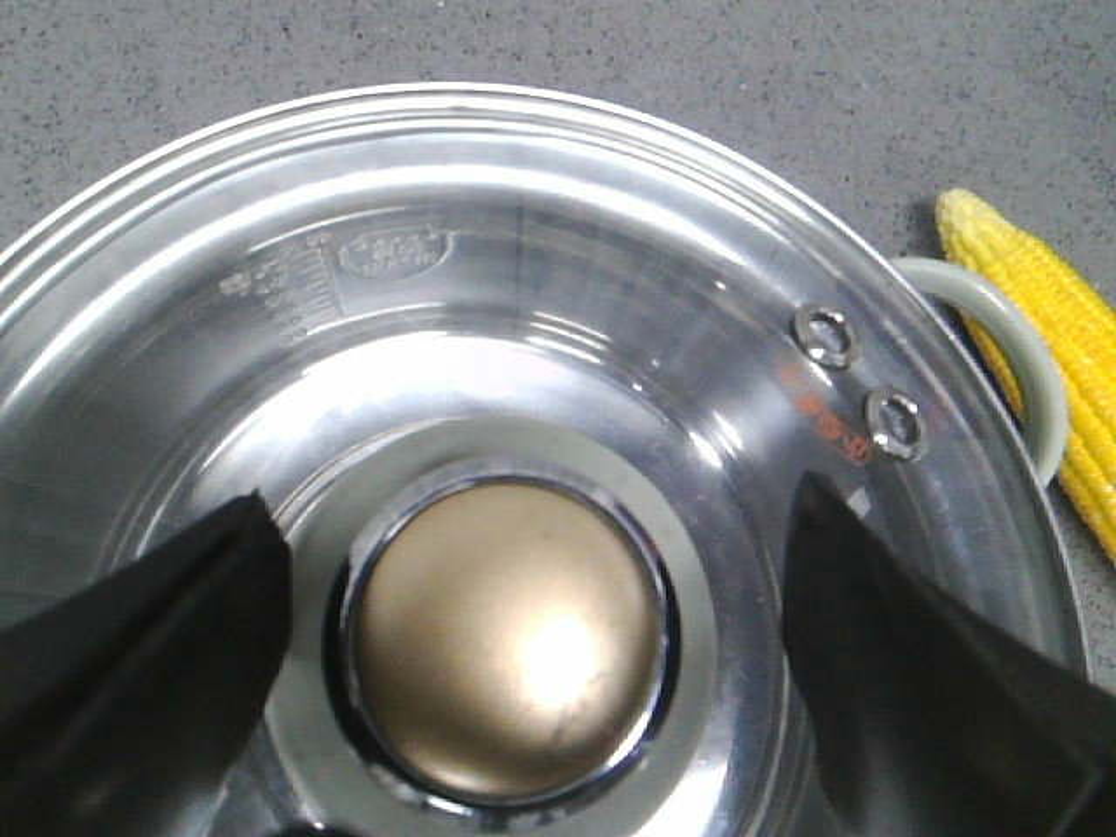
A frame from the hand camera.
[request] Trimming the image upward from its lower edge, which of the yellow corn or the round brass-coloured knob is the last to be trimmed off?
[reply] the yellow corn
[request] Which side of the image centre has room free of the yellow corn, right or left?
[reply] left
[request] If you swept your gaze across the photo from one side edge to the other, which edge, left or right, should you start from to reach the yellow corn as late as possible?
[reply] left
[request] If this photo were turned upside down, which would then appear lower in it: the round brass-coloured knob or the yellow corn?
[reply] the yellow corn
